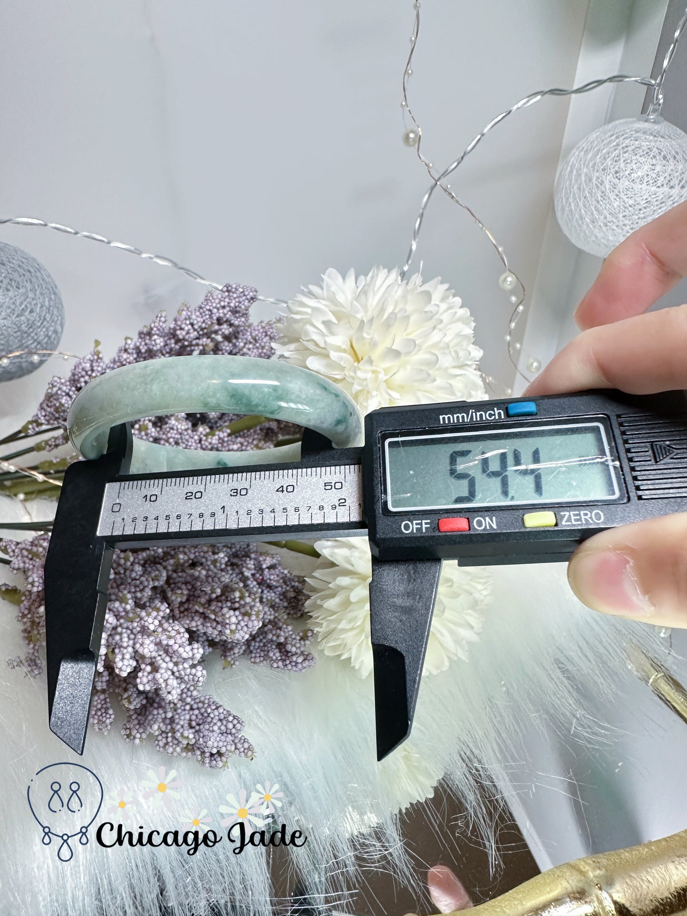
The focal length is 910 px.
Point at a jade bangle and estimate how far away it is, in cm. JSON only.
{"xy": [210, 397], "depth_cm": 19.1}
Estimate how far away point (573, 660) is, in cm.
25.7
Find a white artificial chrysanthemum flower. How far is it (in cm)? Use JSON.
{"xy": [384, 339], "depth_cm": 23.8}
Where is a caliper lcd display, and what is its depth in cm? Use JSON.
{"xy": [500, 468], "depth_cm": 20.0}
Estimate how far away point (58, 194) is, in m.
0.328
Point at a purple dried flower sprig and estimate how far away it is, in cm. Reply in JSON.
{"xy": [180, 342], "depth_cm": 26.1}
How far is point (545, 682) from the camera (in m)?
0.251
